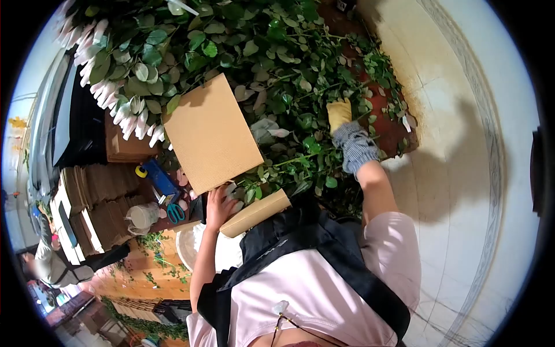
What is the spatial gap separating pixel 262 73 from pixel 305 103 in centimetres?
19.3

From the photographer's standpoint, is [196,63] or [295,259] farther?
[196,63]

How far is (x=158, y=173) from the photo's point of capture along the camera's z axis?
24.25 inches

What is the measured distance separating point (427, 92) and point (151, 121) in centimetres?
106.0

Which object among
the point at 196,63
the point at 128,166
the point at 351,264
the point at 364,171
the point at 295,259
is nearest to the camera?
the point at 351,264

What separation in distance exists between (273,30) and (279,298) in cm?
57.4

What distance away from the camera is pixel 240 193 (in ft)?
1.82

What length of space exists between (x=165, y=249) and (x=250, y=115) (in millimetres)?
1714

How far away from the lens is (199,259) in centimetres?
42.9

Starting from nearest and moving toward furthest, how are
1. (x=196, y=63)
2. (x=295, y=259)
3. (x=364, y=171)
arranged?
(x=295, y=259) → (x=196, y=63) → (x=364, y=171)

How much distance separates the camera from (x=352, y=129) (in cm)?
47.5

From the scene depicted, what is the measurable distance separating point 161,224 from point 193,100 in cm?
54.3

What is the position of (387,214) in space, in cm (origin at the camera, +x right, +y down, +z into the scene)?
(18.7, 6.9, 24.4)

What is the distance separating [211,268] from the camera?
1.453 feet

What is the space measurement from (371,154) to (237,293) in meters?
0.45

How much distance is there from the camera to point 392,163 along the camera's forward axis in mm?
1002

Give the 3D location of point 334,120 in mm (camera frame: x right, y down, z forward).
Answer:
(199, -171, 548)

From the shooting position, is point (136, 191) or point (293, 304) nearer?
point (293, 304)

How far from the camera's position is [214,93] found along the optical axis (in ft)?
1.39

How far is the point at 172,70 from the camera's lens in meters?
0.33

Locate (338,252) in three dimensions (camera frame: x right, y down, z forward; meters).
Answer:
(0.086, 0.108, 0.210)

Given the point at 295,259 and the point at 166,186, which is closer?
the point at 295,259

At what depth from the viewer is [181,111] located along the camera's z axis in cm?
42.4
